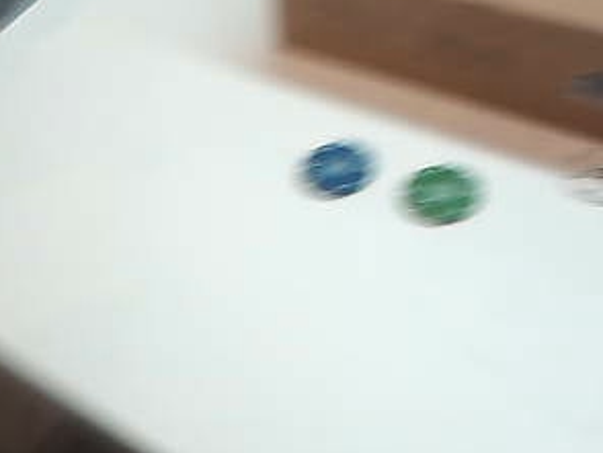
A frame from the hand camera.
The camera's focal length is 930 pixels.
Input: If a card slides sideways across the lens and the blue chip located at (341, 167) is still visible after the green chip located at (446, 195) is hidden, which side did the card come from, left or right? Format: JSON
Output: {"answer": "right"}
Input: Turned a quarter turn counterclockwise, would the blue chip located at (341, 167) sit above the green chip located at (446, 195) in the picture? Format: JSON
Output: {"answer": "no"}
